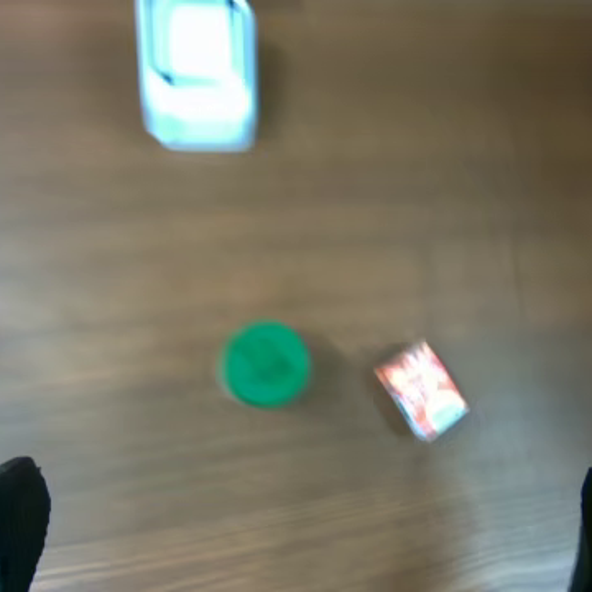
Seen from the wrist camera, if the gripper carried a box over to the green-lidded Knorr jar, which way would the gripper move, right or left?
A: right B: left
B
If the green-lidded Knorr jar is going to bump into the small red packet at <413, 375> by moving sideways, it has to move which way in the picture, left or right?
A: right B: left
A
